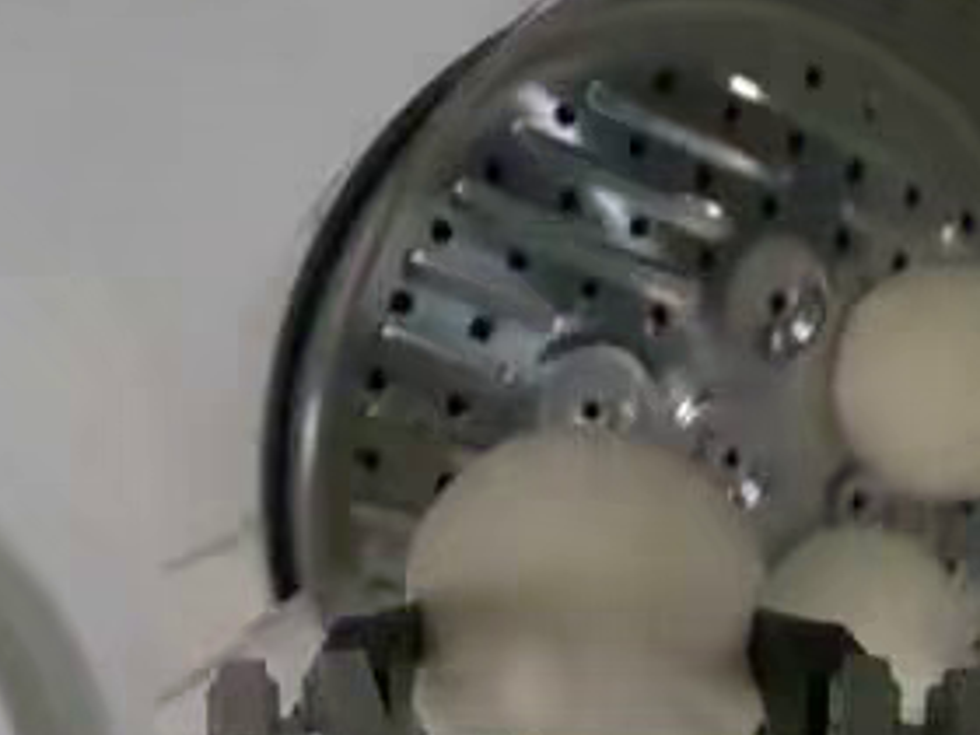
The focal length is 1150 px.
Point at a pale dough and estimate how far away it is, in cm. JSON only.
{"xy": [950, 365], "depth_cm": 34.9}
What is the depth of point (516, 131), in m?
0.34
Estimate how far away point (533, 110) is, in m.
0.34
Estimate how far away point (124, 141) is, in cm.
44.0
